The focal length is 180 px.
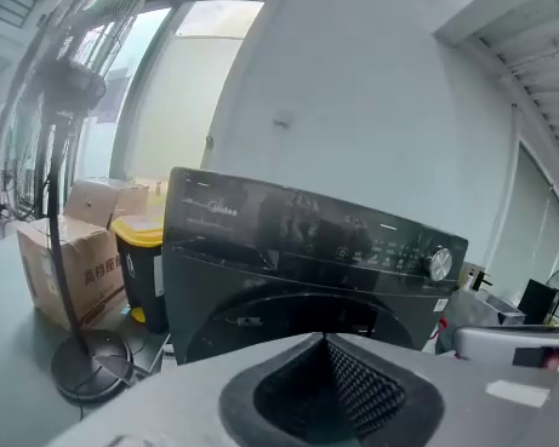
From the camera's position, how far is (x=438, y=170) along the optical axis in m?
0.890

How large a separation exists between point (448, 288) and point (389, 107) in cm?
104.9

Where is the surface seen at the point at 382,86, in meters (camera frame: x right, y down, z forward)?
(0.548, -0.823, 0.840)

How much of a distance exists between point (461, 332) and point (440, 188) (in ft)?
4.079

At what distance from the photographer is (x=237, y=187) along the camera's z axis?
0.863 ft

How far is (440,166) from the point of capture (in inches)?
34.86

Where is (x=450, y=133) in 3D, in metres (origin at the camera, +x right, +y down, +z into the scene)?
(1.096, -0.655, 0.852)

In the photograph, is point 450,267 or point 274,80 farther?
point 274,80

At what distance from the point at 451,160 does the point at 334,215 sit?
129.1 cm

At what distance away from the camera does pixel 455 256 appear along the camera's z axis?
0.255m

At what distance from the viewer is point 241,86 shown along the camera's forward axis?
0.888 m

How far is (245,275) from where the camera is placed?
0.279 meters

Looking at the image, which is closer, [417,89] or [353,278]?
[353,278]

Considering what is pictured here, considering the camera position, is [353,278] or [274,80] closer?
[353,278]

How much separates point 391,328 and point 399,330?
1.9 centimetres

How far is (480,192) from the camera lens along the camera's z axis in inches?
35.27

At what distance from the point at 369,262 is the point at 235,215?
0.699 feet

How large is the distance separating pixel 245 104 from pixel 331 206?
92.1 centimetres

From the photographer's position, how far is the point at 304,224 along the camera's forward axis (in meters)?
0.258

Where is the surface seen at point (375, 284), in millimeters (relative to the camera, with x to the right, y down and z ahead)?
(155, 99, 261)

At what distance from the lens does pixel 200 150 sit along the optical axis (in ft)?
3.940
